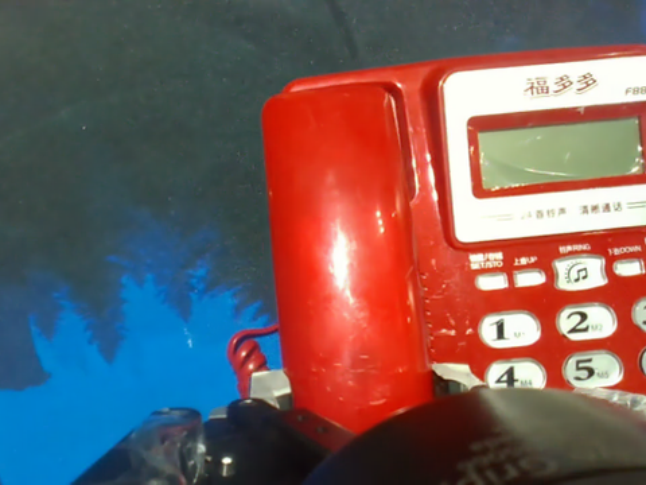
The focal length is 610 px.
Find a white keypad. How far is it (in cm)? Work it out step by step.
Pixel: (584, 321)
Edges: (557, 321), (615, 321)
Size in pixels = 615 − 557 = 58 px
Physical size ≈ 2.3 cm
Depth = focal length × physical size / size in pixels = 610 × 2.3 / 58 = 24.2 cm
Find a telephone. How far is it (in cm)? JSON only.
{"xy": [471, 170], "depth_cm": 24.2}
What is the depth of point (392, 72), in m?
0.255
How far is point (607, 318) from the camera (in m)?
0.239
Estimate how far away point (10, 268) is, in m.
0.290
